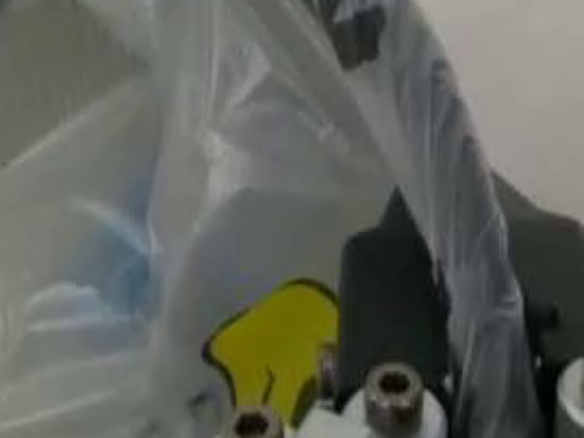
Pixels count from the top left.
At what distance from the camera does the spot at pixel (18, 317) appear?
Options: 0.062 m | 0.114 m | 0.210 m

0.210 m

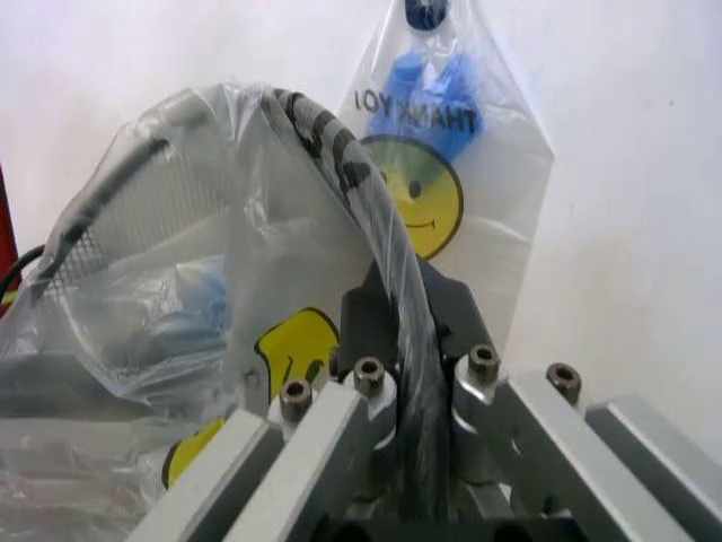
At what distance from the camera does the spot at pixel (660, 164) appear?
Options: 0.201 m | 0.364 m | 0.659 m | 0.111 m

0.364 m

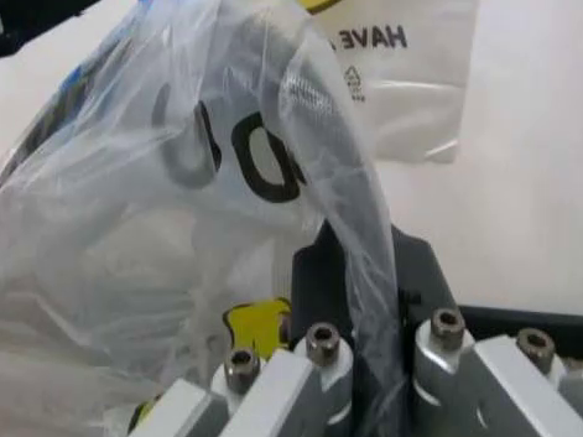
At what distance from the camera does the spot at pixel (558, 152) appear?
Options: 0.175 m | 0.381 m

0.381 m

